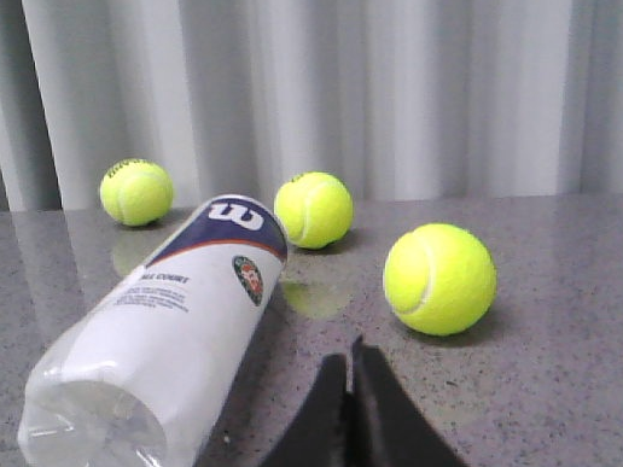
**Does the ball lie on the left-hand or right-hand side of the gripper?**
Left

**Is the gripper going to be short of the ball even after moving 18 centimetres in the direction it points?**
Yes

